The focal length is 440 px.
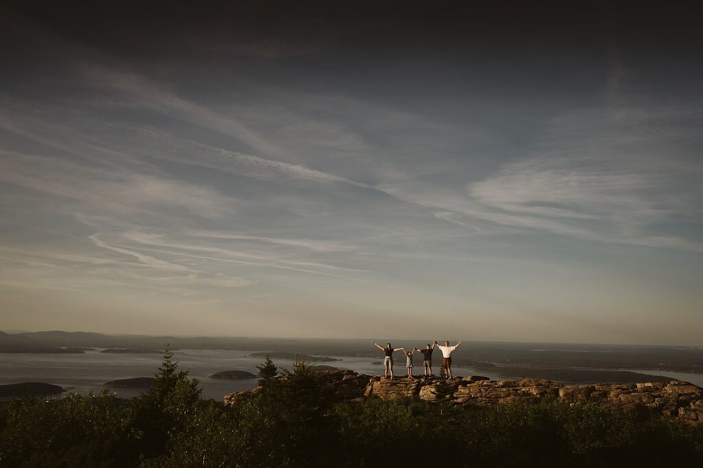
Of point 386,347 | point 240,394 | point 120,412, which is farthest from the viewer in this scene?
point 240,394

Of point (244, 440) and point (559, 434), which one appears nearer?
point (244, 440)

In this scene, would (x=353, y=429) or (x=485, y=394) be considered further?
(x=485, y=394)

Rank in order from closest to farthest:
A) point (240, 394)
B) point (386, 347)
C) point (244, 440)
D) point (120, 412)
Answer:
point (244, 440) < point (120, 412) < point (386, 347) < point (240, 394)

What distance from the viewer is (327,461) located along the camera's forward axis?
104 ft

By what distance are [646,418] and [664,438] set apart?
2070mm

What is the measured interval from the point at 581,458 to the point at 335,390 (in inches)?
925

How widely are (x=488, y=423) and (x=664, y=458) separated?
623 inches

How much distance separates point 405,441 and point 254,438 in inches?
510

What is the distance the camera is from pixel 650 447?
3822 cm

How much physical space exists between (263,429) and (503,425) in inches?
796

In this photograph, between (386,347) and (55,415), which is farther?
(386,347)

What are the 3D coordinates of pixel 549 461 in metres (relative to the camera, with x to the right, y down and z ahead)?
(16.79, 19.29, 37.28)

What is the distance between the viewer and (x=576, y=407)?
39.8 m

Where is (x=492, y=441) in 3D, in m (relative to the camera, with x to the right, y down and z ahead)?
(11.22, 16.51, 34.97)

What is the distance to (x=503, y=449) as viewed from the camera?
113 feet

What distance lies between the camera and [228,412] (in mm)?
36156

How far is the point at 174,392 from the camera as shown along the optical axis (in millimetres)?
40281

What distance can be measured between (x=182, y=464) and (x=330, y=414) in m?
12.7

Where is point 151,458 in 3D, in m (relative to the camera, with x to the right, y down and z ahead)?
(-14.12, 15.87, 31.03)

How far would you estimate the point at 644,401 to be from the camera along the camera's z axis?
41062 millimetres

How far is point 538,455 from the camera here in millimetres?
37906

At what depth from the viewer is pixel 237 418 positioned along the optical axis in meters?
34.1
